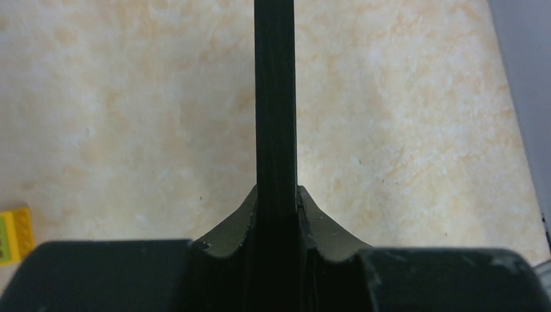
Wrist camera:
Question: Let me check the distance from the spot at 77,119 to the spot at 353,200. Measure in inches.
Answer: 17 inches

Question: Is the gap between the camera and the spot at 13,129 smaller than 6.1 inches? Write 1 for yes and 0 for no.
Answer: 0

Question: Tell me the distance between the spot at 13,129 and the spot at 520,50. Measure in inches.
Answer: 36 inches

